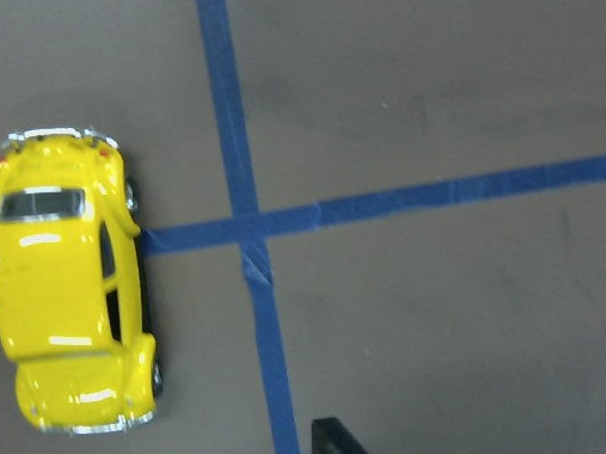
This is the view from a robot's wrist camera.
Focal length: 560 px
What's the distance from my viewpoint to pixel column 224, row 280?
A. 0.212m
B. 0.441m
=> A.
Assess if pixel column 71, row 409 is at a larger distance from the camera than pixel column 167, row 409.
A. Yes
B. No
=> B.
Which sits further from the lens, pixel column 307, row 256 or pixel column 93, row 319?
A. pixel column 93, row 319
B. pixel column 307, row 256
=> B.
